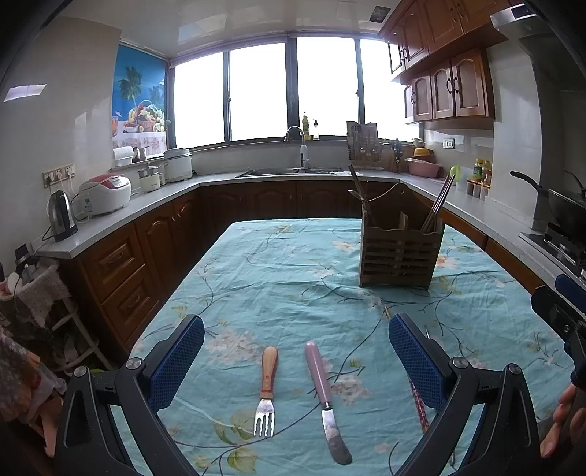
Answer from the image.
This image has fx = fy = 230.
- checking depth order, the slatted wooden utensil holder at (400, 256) or the wooden-handled fork at (266, 392) nearer the camera?
- the wooden-handled fork
- is the pink-handled knife at (324, 392) behind pixel (324, 252) depth-wise
Reply YES or NO.
- NO
- What distance is there between the teal floral cloth at (293, 278) and the slatted wooden utensil holder at (400, 256)? (in centimeters) Roughly is fine. Write numbers in words.
- twenty-one centimetres
- Tell me the distance from the camera to the teal floral cloth at (293, 278). (in centimeters) Roughly is fine. Write numbers in words.
- forty-four centimetres
- hey which is further back, pixel (304, 157) or pixel (389, 407)
- pixel (304, 157)
